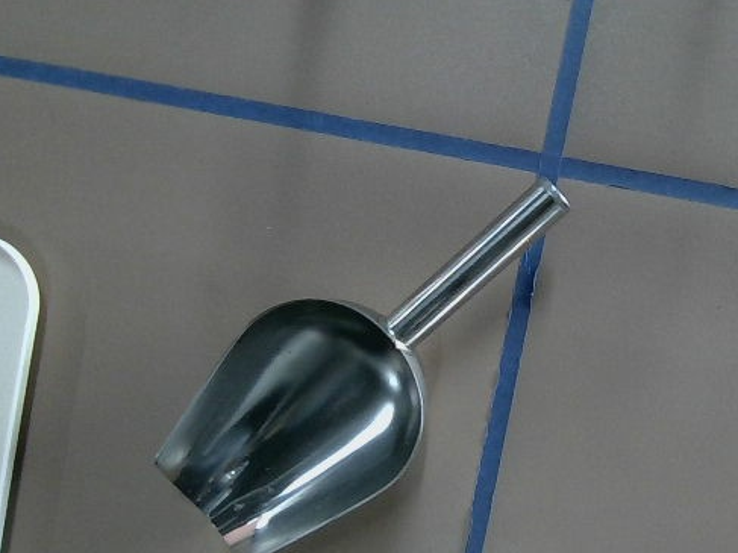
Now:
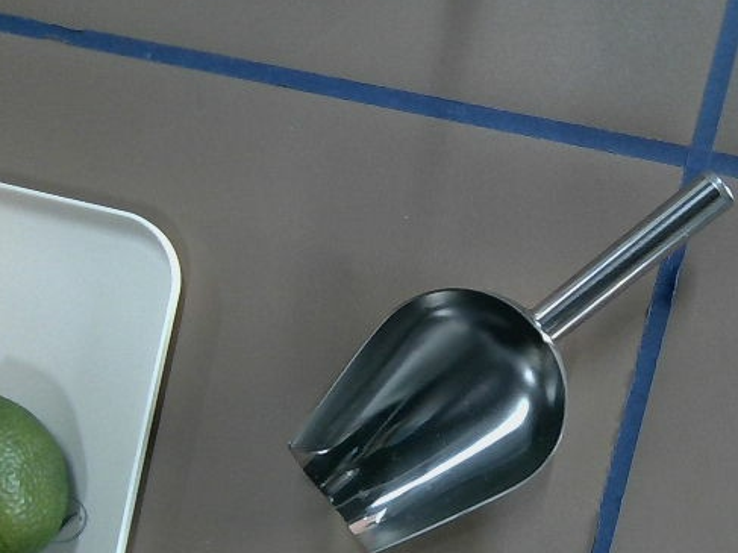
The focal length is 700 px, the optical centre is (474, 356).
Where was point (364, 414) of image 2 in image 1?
[230, 425]
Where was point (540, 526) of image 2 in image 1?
[415, 527]
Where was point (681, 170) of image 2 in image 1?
[534, 175]
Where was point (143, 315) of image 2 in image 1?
[2, 336]
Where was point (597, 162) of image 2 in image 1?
[454, 170]
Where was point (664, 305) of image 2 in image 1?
[524, 306]
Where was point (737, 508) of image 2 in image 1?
[601, 498]
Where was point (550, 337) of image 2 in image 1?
[405, 343]
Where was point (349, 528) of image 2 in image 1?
[224, 539]
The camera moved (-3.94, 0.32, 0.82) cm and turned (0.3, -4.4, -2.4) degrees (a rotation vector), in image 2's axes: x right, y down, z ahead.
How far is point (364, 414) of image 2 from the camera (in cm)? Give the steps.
Same point in image 1: (230, 425)
Lens distortion: small
Corrected for the turn = (230, 425) rotated by (-0.3, 4.4, 2.4) degrees = (286, 418)
Disparity in x = 286 − 364 = -78 px
Pixels from centre = 286 − 474 = -188 px
Depth = (focal length × move right − pixels from centre × move ahead) ÷ disparity = (700 × (-3.94) − (-188) × 0.82) ÷ (-78) = (-2758 − (-154.16)) ÷ (-78) = -2603.84 ÷ (-78) = 33.4 cm
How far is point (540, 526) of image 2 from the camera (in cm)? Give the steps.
Same point in image 1: (415, 527)
Lens distortion: small
Corrected for the turn = (415, 527) rotated by (-0.3, 4.4, 2.4) degrees = (462, 529)
Disparity in x = 462 − 540 = -78 px
Pixels from centre = 462 − 474 = -12 px
Depth = (focal length × move right − pixels from centre × move ahead) ÷ disparity = (700 × (-3.94) − (-12) × 0.82) ÷ (-78) = (-2758 − (-9.84)) ÷ (-78) = -2748.16 ÷ (-78) = 35.2 cm
